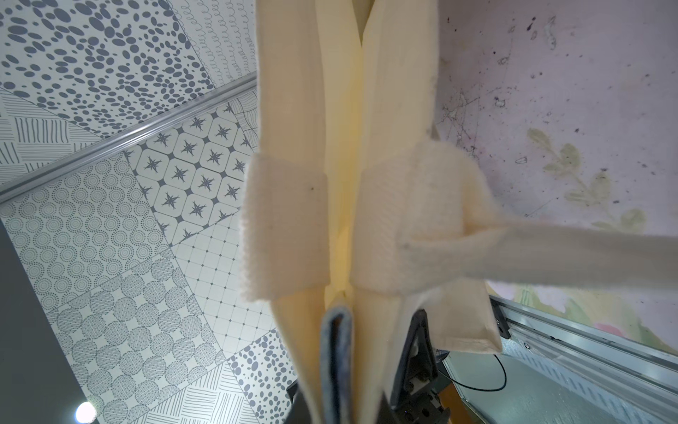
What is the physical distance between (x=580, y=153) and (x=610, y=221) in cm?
6.4

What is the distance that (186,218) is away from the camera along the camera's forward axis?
71.7cm

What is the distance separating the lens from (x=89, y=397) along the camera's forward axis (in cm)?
63.5

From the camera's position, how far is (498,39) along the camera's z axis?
0.224 metres

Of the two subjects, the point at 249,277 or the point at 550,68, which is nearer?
the point at 249,277

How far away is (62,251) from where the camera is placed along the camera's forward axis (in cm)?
65.8

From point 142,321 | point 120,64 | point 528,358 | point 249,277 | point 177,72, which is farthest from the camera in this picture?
point 142,321

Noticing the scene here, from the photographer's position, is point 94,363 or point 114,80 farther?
point 94,363

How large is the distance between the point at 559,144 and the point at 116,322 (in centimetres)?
99.9

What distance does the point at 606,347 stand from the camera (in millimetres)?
273

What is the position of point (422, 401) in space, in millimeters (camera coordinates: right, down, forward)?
(83, 173, 227)

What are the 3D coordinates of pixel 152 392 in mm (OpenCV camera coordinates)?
(-512, 480, 660)

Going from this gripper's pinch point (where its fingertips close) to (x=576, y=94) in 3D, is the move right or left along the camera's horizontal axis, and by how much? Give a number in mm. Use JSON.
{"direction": "right", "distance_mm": 196}

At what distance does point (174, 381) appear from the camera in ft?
2.203

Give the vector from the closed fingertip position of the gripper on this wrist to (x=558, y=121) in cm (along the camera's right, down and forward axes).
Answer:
(20.0, -12.2, 11.7)

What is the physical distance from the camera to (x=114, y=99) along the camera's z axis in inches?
22.66

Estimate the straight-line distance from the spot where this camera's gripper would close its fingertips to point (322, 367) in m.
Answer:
0.035

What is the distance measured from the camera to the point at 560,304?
0.988ft

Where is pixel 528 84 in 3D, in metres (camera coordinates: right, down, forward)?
(0.179, -0.106, 0.220)

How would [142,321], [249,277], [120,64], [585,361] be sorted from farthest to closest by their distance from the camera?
[142,321] > [120,64] > [585,361] > [249,277]

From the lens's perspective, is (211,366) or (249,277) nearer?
(249,277)

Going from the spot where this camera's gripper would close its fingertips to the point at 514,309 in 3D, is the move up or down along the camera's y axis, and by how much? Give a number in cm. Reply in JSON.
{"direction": "down", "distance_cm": 10.4}

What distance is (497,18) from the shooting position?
21.7cm

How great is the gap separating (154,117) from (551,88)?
889 mm

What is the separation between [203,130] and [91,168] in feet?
1.057

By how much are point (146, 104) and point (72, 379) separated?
0.718 meters

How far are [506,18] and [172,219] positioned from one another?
0.835 meters
